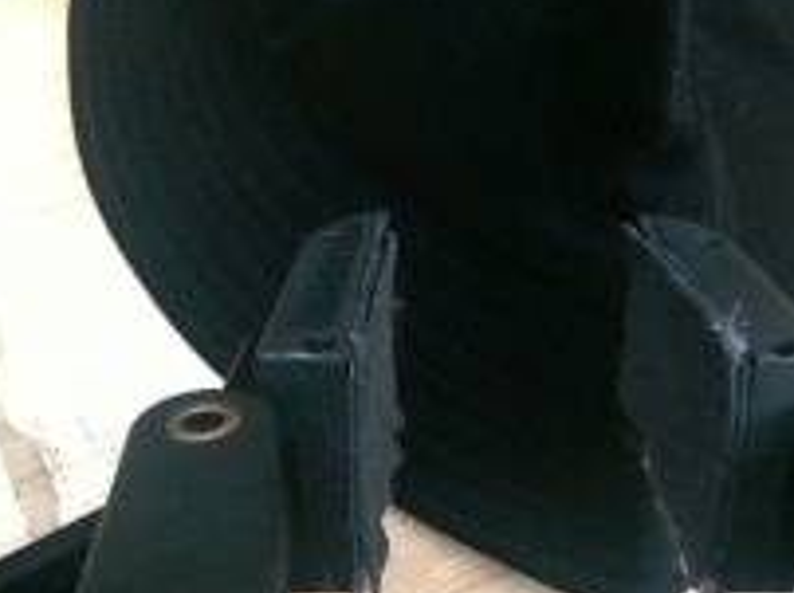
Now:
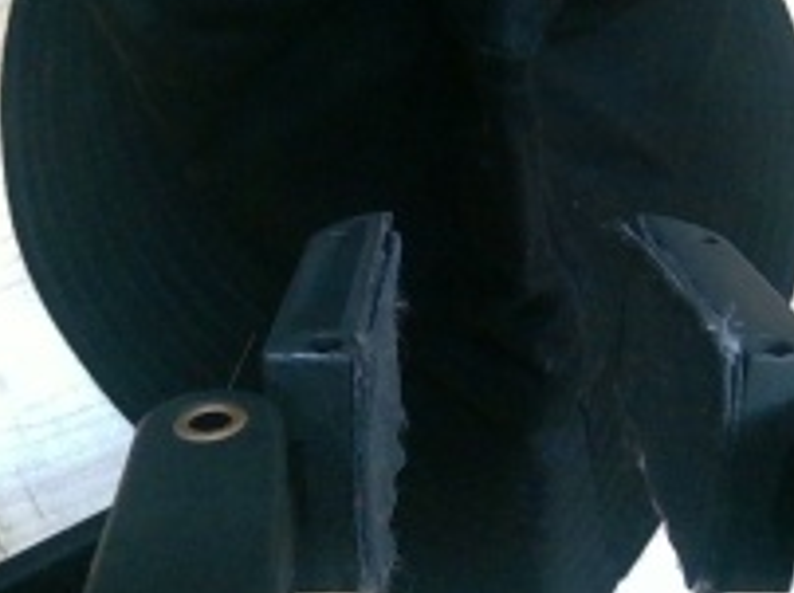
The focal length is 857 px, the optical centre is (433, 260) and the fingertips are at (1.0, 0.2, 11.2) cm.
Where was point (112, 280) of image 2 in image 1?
[177, 193]
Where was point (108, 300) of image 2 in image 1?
[172, 212]
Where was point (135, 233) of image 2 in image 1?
[205, 145]
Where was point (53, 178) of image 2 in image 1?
[120, 81]
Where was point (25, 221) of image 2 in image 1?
[88, 133]
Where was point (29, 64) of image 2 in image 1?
out of view
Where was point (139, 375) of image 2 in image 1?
[201, 290]
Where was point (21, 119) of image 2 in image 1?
[92, 8]
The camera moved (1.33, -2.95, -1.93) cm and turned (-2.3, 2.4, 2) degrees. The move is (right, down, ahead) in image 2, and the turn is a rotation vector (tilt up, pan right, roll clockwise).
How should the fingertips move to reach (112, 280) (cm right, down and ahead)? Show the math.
Match in image 1: (177, 193)
Lens distortion: small
Without the rotation = (177, 193) rotated by (2.3, -2.4, -2) degrees = (133, 167)
Disparity in y = 167 − 280 = -113 px
Pixels from centre = 167 − 260 = -93 px
Depth = (focal length × move down − pixels from centre × move ahead) / disparity = (857 × (-2.95) − (-93) × (-1.93)) / (-113) = (-2528.15 − 179.49) / (-113) = -2707.64 / (-113) = 24.0 cm
Right of the camera = (x − centre x) × depth / focal length = (112 − 433) × 24.0 / 857 = -9.0 cm
Down from the camera = (y − centre y) × depth / focal length = (280 − 260) × 24.0 / 857 = 0.6 cm
Offset = (right, down, depth) − fingertips = (-9.0, 0.6, 24.0) − (1.0, 0.2, 11.2) = (-10.0, 0.4, 12.8) cm
Between the fingers? no
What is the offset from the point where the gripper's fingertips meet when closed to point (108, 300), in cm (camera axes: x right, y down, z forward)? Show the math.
Match in image 1: (172, 212)
Lens distortion: small
Without the rotation = (172, 212) rotated by (2.3, -2.4, -2) degrees = (129, 186)
Disparity in y = 186 − 300 = -114 px
Pixels from centre = 186 − 260 = -74 px
Depth = (focal length × move down − pixels from centre × move ahead) / disparity = (857 × (-2.95) − (-74) × (-1.93)) / (-114) = (-2528.15 − 142.82) / (-114) = -2670.97 / (-114) = 23.4 cm
Right of the camera = (x − centre x) × depth / focal length = (108 − 433) × 23.4 / 857 = -8.9 cm
Down from the camera = (y − centre y) × depth / focal length = (300 − 260) × 23.4 / 857 = 1.1 cm
Offset = (right, down, depth) − fingertips = (-8.9, 1.1, 23.4) − (1.0, 0.2, 11.2) = (-9.9, 0.9, 12.2) cm
Between the fingers? no
